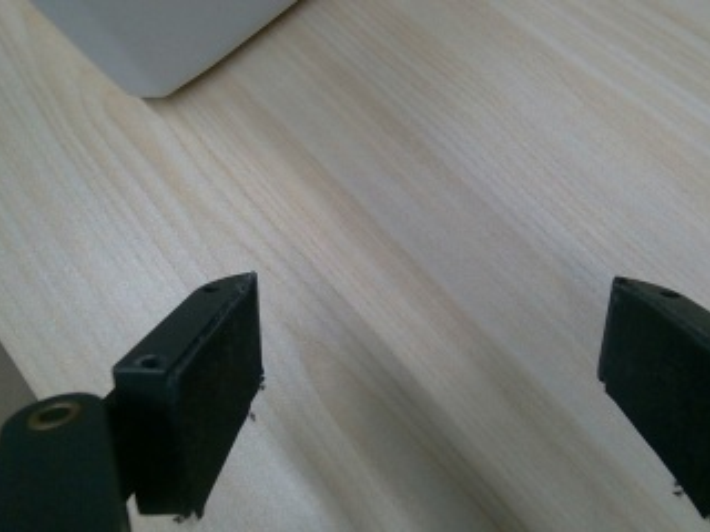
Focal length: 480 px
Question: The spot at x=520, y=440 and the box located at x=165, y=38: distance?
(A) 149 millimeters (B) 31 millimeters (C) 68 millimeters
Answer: A

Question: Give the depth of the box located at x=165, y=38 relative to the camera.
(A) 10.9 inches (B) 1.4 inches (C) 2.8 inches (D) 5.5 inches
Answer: D

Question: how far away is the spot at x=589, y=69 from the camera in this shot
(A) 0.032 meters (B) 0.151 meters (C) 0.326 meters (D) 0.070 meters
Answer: B

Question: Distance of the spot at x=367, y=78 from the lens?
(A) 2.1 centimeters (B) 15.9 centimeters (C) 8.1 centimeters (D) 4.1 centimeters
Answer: B

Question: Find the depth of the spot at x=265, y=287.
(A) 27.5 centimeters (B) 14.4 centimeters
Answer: B

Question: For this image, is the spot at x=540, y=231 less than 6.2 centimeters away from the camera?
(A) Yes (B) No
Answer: B

